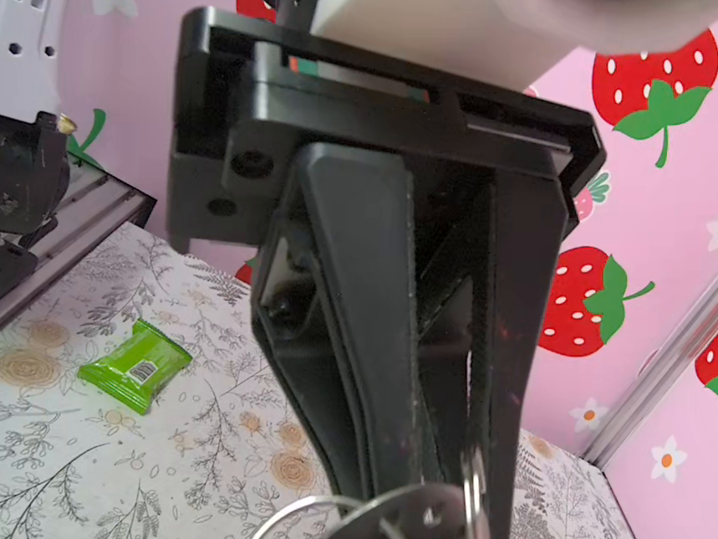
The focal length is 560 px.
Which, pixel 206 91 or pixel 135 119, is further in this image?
pixel 135 119

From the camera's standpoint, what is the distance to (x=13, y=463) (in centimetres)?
39.2

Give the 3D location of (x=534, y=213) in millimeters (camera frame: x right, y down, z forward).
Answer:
(39, -12, 119)

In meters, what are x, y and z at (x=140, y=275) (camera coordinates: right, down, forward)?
(-0.205, 0.005, 0.613)

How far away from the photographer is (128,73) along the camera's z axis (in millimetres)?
694

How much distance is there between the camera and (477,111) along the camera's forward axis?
0.13 meters

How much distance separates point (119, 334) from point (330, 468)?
44.6 centimetres

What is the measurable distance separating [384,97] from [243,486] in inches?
15.75

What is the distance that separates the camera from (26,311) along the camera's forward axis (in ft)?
1.64

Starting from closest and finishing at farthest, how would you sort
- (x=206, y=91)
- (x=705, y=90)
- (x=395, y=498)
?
(x=395, y=498)
(x=206, y=91)
(x=705, y=90)

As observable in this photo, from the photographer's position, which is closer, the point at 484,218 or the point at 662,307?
the point at 484,218

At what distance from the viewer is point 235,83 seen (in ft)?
0.39

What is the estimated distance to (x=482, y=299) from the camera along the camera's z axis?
11.4 cm

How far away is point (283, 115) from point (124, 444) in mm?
390

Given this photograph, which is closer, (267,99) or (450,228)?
(267,99)

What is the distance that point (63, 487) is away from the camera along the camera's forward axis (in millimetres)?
393

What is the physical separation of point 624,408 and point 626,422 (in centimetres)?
2.1

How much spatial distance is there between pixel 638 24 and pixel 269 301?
98mm

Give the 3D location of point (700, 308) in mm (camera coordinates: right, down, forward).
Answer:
(517, 56, 765)

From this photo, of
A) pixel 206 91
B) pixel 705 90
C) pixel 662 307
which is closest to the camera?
pixel 206 91

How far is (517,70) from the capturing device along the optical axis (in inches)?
4.90

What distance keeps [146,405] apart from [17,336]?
100 mm

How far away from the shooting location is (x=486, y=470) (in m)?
0.10
